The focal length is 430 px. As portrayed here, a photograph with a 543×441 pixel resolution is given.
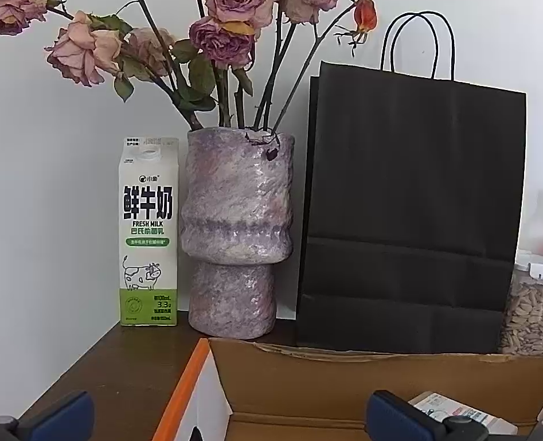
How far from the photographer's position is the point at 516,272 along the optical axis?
466mm

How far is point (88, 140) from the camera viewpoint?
591 millimetres

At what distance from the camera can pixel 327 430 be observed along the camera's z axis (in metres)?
0.311

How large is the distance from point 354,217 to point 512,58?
37.6cm

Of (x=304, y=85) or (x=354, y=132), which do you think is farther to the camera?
(x=304, y=85)

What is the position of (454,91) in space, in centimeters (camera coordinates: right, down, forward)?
(21.7, -15.8, 46.0)

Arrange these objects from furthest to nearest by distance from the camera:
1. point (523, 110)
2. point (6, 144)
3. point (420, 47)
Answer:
point (6, 144) → point (420, 47) → point (523, 110)

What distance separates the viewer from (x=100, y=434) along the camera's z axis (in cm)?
28.0

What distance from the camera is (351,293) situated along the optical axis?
0.478m

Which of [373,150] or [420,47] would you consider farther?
[420,47]

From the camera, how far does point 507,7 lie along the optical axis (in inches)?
20.88

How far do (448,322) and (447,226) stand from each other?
11.3cm

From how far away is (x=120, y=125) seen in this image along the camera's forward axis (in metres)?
0.586

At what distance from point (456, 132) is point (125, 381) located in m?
0.448

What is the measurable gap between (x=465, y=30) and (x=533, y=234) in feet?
1.039

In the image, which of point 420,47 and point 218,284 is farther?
point 420,47

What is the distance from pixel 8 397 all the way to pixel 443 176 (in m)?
0.816

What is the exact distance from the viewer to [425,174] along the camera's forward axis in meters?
0.468

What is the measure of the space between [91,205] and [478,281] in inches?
21.26

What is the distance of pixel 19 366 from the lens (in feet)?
2.109

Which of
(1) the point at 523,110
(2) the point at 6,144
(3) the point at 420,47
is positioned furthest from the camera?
(2) the point at 6,144

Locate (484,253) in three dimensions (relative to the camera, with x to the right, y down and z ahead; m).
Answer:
(0.251, 0.030, 0.460)

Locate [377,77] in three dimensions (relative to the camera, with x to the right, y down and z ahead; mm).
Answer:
(123, -169, 470)
